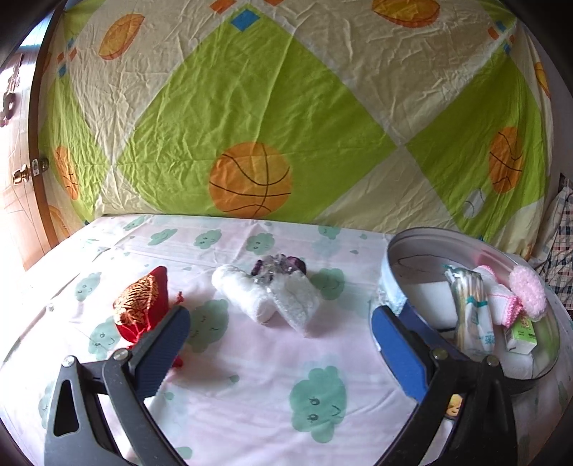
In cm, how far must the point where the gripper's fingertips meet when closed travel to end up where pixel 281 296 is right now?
6.6

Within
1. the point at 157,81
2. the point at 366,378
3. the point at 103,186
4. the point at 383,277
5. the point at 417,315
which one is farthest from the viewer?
the point at 103,186

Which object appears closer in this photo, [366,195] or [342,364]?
[342,364]

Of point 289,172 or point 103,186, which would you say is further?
point 103,186

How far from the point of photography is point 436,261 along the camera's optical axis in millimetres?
280

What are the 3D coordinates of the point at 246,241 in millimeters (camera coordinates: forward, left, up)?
(356, 54, 7)

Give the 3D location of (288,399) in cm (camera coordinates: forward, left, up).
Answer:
(13.7, -0.7, -11.8)

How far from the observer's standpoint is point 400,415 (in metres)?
0.113

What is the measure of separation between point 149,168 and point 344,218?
39.2 cm

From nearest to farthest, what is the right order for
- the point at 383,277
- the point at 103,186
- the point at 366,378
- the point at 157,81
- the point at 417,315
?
the point at 417,315
the point at 366,378
the point at 383,277
the point at 157,81
the point at 103,186

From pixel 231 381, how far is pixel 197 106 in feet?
1.236

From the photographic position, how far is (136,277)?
0.836 feet

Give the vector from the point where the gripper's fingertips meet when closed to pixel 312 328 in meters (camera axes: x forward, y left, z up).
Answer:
(0.071, -0.031, -0.047)

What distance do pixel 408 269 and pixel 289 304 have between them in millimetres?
190

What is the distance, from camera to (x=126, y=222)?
0.426 metres

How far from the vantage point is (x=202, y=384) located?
142 mm

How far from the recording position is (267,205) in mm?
389

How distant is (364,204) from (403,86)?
0.227m

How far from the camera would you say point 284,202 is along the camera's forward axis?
1.260ft

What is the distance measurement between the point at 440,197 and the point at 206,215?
0.471 m

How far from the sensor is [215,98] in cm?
28.0

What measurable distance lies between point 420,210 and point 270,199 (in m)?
0.292

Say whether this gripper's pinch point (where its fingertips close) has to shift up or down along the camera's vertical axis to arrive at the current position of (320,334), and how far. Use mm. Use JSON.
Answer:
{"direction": "down", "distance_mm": 51}

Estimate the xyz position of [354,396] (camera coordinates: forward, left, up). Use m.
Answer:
(0.136, -0.058, -0.120)

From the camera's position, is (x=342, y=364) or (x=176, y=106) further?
(x=176, y=106)

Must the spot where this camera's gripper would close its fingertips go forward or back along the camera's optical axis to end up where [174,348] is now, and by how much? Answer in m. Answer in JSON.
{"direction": "back", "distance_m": 0.045}

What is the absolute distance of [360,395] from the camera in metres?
0.136
